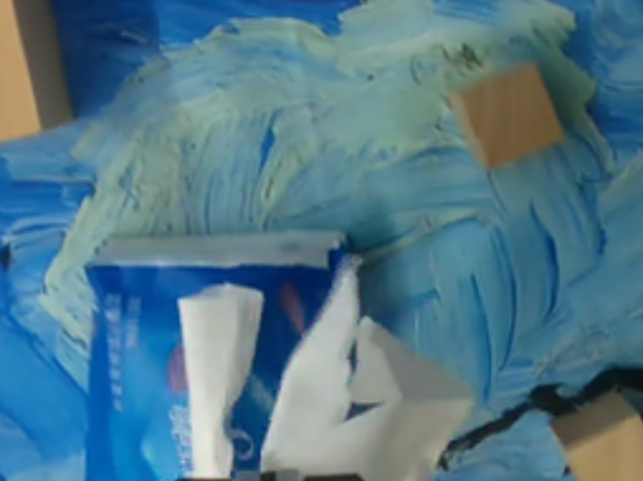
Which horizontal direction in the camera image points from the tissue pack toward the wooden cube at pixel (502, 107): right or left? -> right
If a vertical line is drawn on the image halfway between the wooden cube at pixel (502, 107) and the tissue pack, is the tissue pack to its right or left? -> left
